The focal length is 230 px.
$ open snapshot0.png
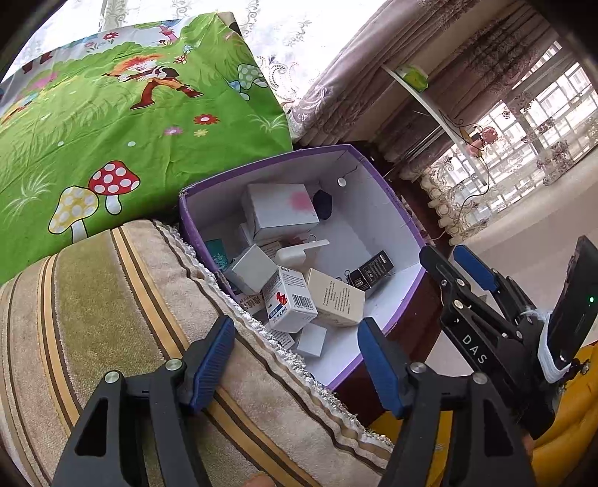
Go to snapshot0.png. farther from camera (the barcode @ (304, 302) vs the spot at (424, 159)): the spot at (424, 159)
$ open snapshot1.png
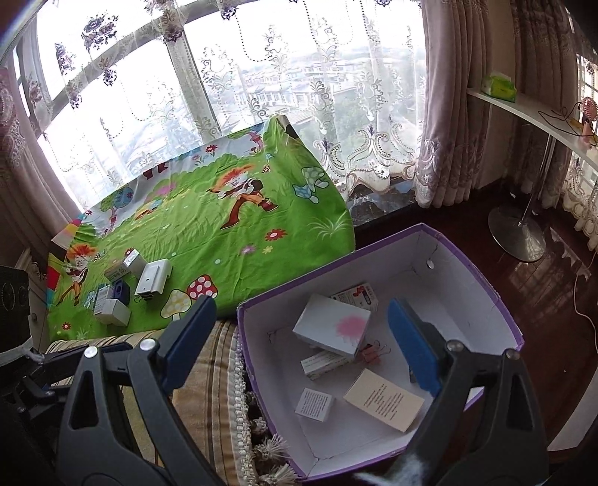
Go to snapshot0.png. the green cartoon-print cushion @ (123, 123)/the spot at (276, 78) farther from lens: the spot at (276, 78)
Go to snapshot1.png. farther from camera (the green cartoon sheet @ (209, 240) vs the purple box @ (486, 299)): the green cartoon sheet
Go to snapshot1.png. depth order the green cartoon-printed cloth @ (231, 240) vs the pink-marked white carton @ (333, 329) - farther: the green cartoon-printed cloth
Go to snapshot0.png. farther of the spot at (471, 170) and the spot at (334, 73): the spot at (471, 170)
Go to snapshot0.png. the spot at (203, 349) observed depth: 3.2 inches
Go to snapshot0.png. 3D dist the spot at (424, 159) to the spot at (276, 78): 45.2 inches
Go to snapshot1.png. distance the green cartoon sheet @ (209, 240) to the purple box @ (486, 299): 18.3 inches
